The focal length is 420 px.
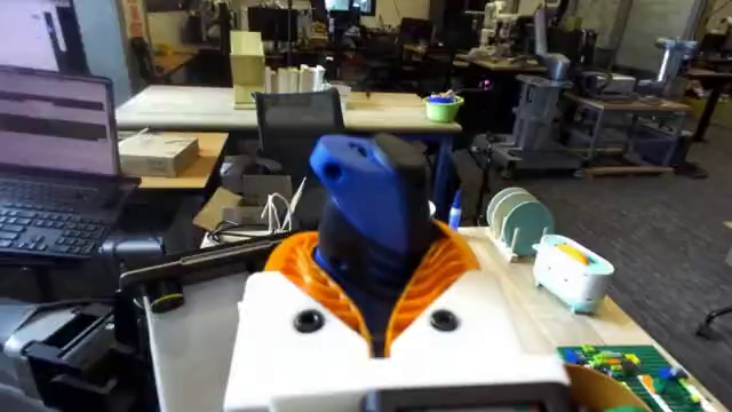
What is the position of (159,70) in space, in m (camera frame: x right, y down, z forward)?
(-1.784, -1.099, 3.529)

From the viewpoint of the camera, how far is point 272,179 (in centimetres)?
141.6

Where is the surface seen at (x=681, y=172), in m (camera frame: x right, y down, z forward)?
(3.059, -0.278, 4.118)

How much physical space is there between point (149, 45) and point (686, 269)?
3.98 m

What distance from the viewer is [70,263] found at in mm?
808

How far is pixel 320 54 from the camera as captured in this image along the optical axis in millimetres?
4568

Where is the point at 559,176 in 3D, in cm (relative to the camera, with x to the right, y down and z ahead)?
(168.5, -21.1, 373.4)

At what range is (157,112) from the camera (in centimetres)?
213.5

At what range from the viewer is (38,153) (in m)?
0.99

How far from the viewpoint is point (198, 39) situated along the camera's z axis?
4.67 m

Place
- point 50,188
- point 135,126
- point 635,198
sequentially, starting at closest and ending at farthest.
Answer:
point 50,188 < point 135,126 < point 635,198

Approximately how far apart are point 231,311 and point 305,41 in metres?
4.76

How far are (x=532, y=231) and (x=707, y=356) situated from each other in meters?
1.57

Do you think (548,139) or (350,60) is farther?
(350,60)

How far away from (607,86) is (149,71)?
383.6 centimetres

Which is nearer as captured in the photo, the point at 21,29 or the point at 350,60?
the point at 21,29

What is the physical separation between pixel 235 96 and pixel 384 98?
93.9 centimetres

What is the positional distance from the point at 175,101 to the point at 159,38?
225.3 cm

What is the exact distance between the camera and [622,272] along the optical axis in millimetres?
2389

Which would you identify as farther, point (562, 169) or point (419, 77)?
point (419, 77)

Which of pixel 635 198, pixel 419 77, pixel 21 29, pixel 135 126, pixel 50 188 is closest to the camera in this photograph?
pixel 50 188

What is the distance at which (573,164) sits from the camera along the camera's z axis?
365.3 cm

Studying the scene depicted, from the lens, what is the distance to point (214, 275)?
291mm
